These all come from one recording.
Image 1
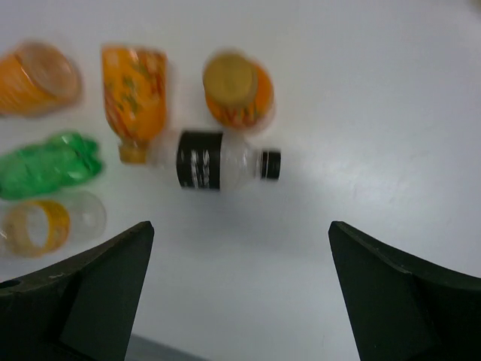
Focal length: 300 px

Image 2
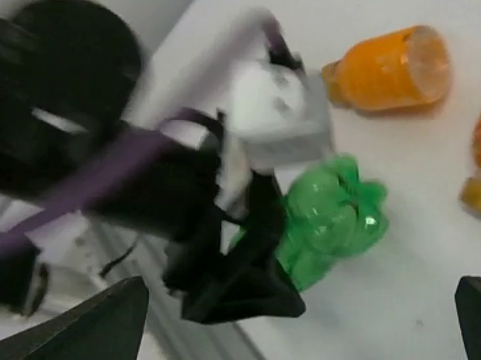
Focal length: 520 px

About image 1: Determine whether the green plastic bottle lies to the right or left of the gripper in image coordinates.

left

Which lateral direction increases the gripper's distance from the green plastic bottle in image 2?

left

